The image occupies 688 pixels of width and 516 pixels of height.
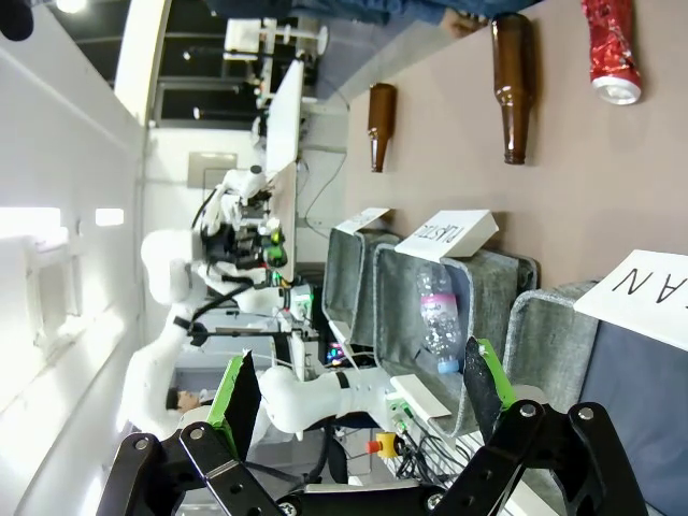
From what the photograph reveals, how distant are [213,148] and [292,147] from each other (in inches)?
156.82

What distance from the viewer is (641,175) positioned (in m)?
0.288

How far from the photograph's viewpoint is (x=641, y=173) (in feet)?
0.942

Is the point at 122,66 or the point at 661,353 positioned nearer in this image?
the point at 661,353

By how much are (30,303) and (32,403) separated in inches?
26.86

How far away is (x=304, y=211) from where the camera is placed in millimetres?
2272

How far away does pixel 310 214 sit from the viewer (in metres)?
2.276

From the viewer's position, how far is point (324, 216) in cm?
229.0

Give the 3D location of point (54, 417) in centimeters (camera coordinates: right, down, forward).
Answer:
(-214.1, 110.4, 210.3)

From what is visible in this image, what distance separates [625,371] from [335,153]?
2.137m

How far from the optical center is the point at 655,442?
0.820ft

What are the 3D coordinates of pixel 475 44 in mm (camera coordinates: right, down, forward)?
(199, -348, 525)

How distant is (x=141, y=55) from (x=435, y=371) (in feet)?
18.090

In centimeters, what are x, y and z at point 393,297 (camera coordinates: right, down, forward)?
(7.9, 5.6, 68.4)

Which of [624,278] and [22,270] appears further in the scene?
[22,270]

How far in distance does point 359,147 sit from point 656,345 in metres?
0.874

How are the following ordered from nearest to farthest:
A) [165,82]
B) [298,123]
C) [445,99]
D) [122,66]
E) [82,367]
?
1. [445,99]
2. [298,123]
3. [82,367]
4. [122,66]
5. [165,82]

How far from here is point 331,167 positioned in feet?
7.446

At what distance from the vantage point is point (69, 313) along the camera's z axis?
8.805 feet

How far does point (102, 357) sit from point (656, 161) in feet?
14.193

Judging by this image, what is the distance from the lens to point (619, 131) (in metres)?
0.307

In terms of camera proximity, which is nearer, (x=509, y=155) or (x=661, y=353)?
(x=661, y=353)

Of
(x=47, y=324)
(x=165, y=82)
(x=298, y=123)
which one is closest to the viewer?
(x=298, y=123)
